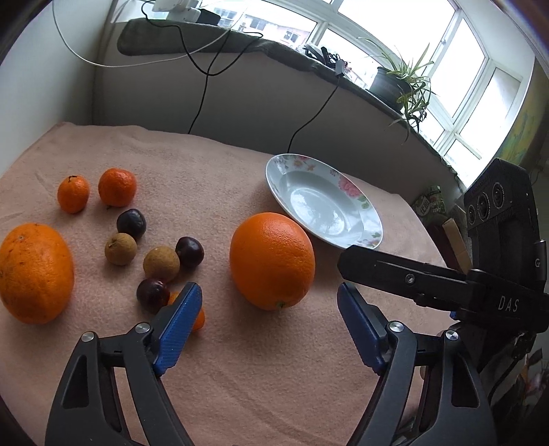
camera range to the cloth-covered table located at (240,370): 4.7 inches.
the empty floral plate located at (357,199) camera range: 12.1 inches.
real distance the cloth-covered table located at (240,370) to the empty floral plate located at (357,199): 11.2 inches.
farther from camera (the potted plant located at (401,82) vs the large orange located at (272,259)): The potted plant.
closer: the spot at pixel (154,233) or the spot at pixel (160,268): The spot at pixel (160,268).
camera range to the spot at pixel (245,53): 11.9 inches.
